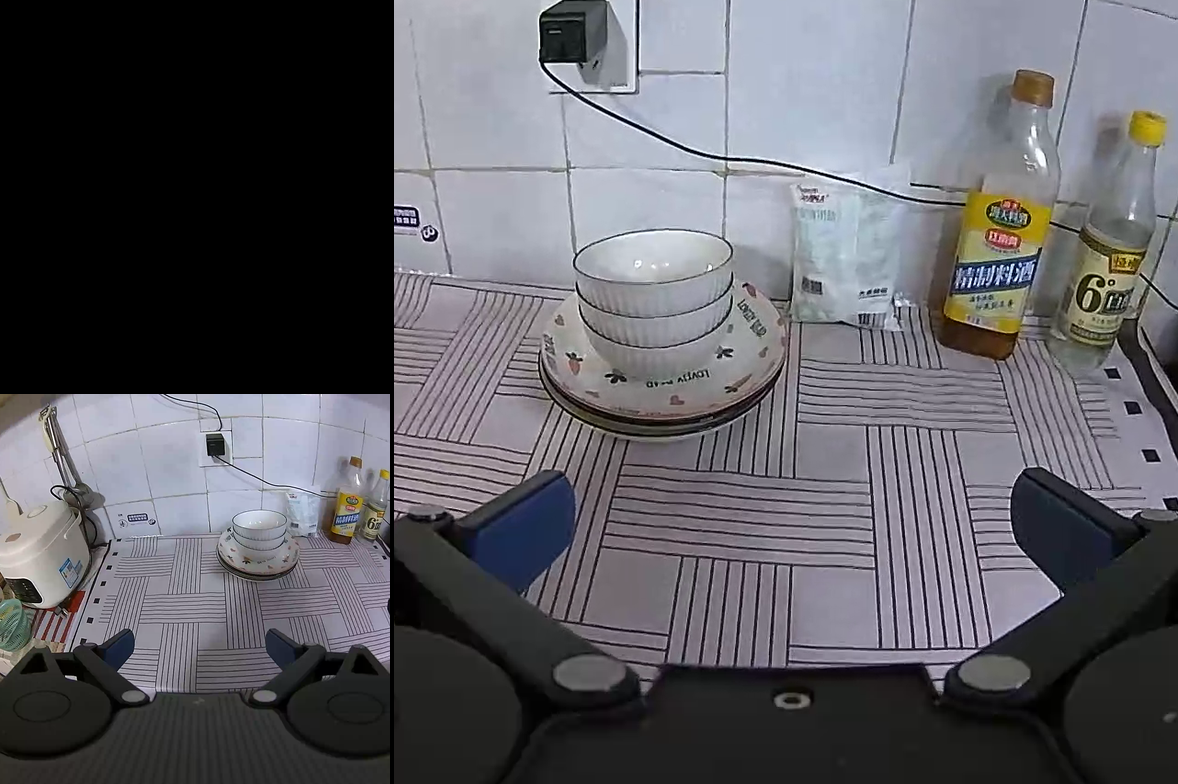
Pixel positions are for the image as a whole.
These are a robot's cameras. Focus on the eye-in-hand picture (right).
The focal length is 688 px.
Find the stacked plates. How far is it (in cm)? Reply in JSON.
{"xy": [665, 385], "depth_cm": 47.2}
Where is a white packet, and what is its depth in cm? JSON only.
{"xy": [845, 246], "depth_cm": 57.2}
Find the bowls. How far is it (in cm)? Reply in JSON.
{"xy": [656, 288], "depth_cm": 43.1}
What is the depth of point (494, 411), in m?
0.500
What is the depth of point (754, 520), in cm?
44.0
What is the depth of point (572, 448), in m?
0.478
